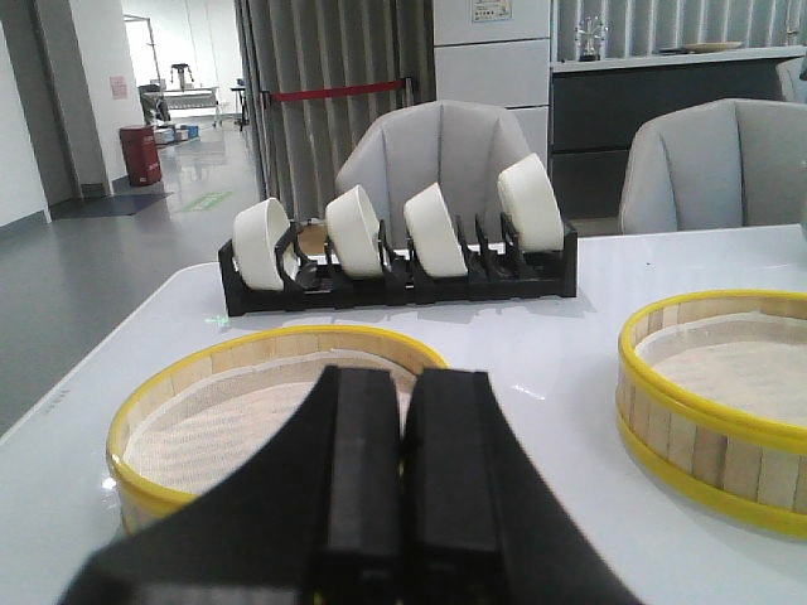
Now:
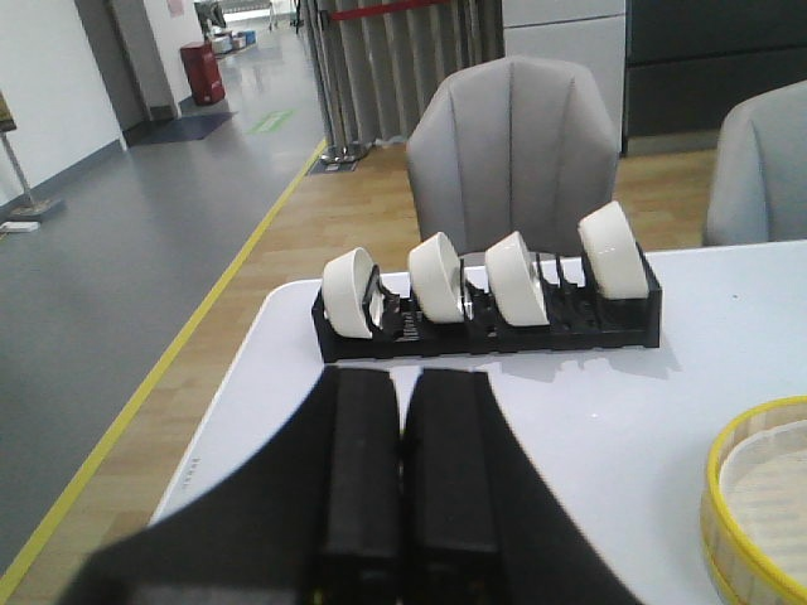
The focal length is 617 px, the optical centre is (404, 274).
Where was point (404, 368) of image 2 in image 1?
[315, 319]
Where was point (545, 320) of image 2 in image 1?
[464, 270]
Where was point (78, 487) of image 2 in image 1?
out of view
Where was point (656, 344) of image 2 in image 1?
[572, 294]
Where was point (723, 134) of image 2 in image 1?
[633, 147]
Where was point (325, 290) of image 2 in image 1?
[236, 238]
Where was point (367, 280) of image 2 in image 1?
[282, 233]
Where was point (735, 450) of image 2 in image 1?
[649, 338]
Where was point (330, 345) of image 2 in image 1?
[238, 298]
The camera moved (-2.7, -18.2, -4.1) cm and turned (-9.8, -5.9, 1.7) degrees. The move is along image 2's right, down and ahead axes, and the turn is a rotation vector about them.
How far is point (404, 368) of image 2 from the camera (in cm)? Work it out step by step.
Same point in image 1: (315, 319)
Lens distortion: small
Corrected for the turn = (315, 319) rotated by (9.8, 5.9, -1.7) degrees = (379, 215)
Shift in y = 215 - 368 = -153 px
Pixels from centre = 215 - 274 = -59 px
Depth = (focal length * move down - pixels from centre * move ahead) / shift = (617 * (-18.2) - (-59) * (-4.1)) / (-153) = (-11229.4 - 241.9) / (-153) = -11471.3 / (-153) = 75.0 cm
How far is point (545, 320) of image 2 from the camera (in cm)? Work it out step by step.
Same point in image 1: (464, 270)
Lens distortion: small
Corrected for the turn = (464, 270) rotated by (9.8, 5.9, -1.7) degrees = (529, 159)
Shift in y = 159 - 320 = -161 px
Pixels from centre = 159 - 274 = -115 px
Depth = (focal length * move down - pixels from centre * move ahead) / shift = (617 * (-18.2) - (-115) * (-4.1)) / (-161) = (-11229.4 - 471.5) / (-161) = -11700.9 / (-161) = 72.7 cm
